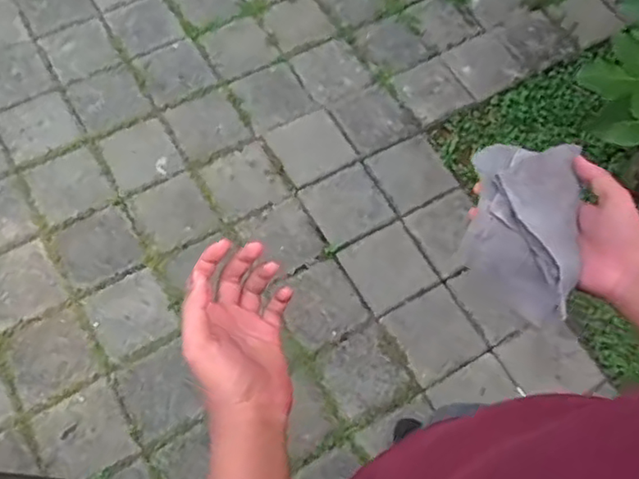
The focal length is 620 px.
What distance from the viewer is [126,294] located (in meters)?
1.628

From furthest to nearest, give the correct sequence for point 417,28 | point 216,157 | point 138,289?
point 417,28
point 216,157
point 138,289

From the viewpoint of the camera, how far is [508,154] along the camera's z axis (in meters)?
0.662

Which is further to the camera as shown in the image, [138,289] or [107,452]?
[138,289]

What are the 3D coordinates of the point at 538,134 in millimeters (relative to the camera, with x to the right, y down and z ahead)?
(683, -326, 1931)

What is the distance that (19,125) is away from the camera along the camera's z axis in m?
1.768

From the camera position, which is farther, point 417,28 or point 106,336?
point 417,28

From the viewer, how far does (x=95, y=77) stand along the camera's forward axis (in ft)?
6.134

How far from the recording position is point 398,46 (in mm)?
1996

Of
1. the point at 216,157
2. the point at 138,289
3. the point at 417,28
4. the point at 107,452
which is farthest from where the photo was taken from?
the point at 417,28

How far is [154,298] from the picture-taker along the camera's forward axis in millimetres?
1625

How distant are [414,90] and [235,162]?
62.3 centimetres

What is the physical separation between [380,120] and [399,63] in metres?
0.206

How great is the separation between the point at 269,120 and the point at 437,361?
856 mm

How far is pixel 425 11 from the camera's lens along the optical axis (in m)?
2.074

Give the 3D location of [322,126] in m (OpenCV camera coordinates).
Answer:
(0.010, -0.333, 1.834)

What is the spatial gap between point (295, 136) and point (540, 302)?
128.9 centimetres

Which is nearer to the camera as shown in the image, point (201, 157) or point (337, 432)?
point (337, 432)

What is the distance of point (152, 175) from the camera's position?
1.775 metres

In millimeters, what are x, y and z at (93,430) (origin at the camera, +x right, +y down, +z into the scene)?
(-531, 447, 1457)

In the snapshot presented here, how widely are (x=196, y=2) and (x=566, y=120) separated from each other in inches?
49.04

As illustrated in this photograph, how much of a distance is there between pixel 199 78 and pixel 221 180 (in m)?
0.355

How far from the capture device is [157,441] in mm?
1478
